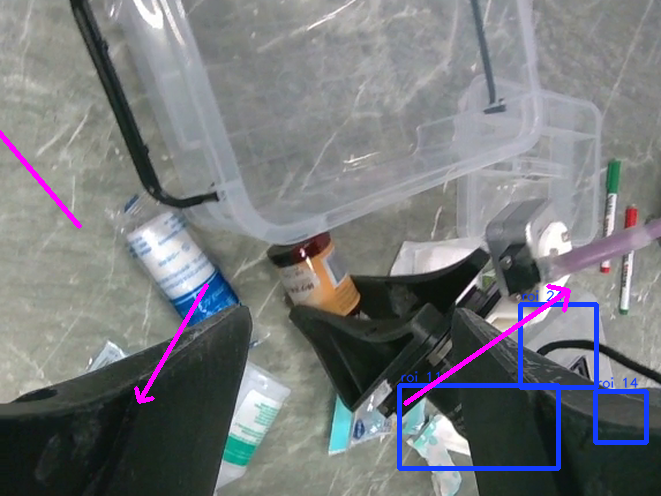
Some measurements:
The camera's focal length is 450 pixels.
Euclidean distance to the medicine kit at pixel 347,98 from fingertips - 24.8 centimeters.
